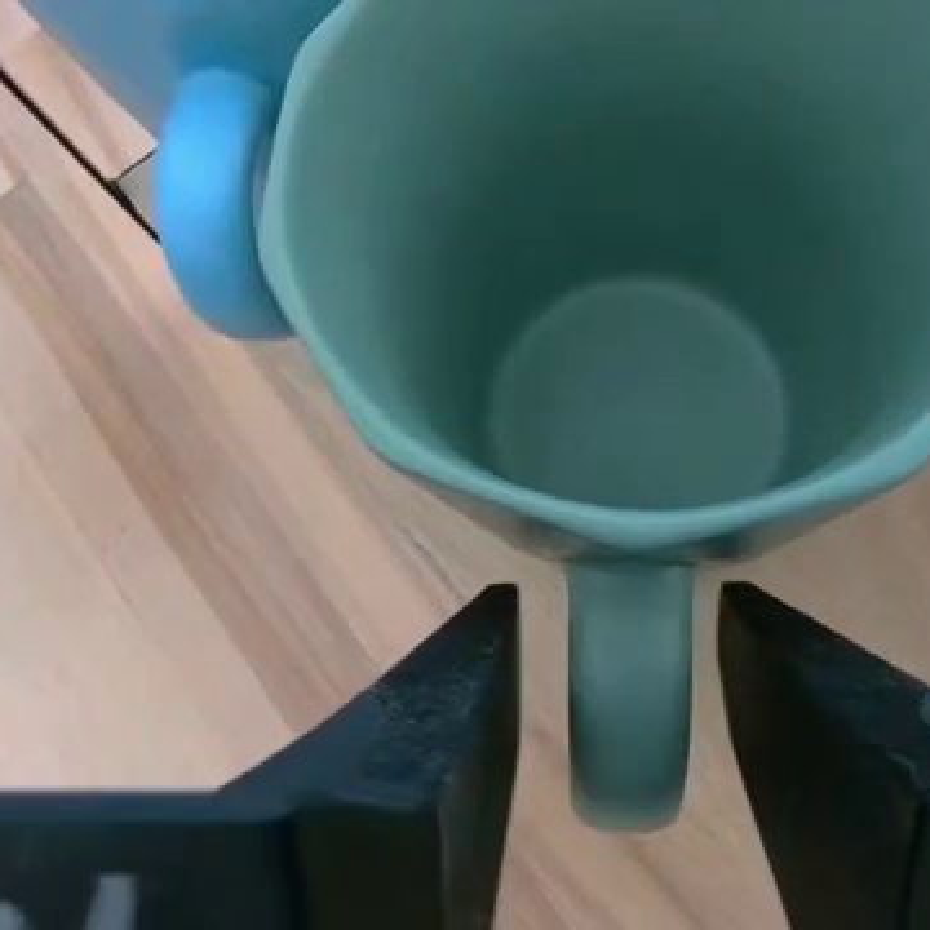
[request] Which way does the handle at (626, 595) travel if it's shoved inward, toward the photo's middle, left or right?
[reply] left
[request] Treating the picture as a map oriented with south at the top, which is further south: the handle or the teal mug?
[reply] the teal mug
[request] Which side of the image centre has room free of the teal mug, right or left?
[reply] left
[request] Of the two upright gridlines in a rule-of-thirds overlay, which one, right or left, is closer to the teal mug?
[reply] right
